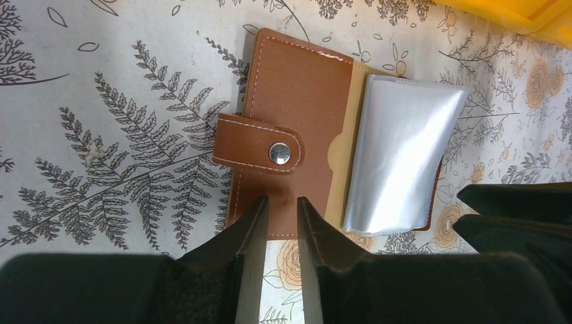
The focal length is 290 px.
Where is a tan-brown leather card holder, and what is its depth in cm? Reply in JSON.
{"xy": [306, 80], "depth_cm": 14.6}
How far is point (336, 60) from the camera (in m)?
0.15
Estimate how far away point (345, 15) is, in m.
0.16
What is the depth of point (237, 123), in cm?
12.2
